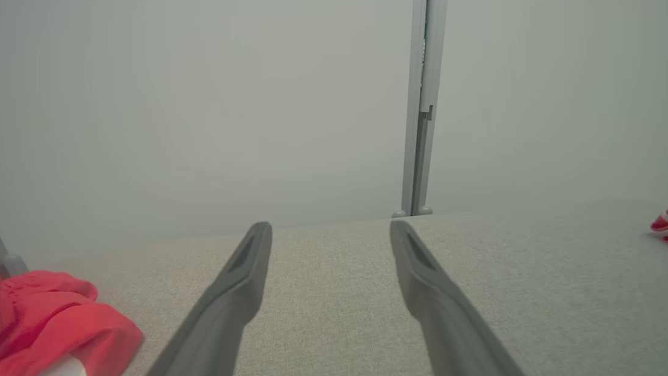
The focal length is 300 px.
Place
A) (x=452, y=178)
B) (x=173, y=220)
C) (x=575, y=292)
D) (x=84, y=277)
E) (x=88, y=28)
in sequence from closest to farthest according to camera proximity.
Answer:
(x=575, y=292) < (x=84, y=277) < (x=88, y=28) < (x=173, y=220) < (x=452, y=178)

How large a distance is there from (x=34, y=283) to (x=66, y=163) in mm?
481

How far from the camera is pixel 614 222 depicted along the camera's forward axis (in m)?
0.44

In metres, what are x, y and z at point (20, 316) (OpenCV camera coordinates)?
(-0.228, 0.093, 0.206)

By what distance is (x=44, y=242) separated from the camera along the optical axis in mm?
671

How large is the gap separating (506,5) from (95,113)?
897 mm

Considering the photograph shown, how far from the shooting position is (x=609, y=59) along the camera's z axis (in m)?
0.71

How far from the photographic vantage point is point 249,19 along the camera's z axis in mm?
585

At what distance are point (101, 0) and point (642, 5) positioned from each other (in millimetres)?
1174

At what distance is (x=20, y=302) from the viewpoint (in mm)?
219

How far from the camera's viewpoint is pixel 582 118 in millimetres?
760

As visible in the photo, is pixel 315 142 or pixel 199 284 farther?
pixel 315 142

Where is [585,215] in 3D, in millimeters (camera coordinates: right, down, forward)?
(400, 44, 465)

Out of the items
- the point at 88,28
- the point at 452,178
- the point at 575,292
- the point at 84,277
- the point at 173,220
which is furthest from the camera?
the point at 452,178

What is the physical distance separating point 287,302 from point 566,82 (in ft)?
2.74

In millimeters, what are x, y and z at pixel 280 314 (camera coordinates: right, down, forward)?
(-50, 119, 282)

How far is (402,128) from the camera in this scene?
0.72 meters

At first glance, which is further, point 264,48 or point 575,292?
point 264,48

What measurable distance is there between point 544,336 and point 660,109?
0.96m

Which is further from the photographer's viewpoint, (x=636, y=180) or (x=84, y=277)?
(x=636, y=180)

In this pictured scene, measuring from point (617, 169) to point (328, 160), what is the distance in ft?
2.74

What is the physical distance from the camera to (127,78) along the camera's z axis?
0.58 metres

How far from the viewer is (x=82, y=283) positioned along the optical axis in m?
0.29
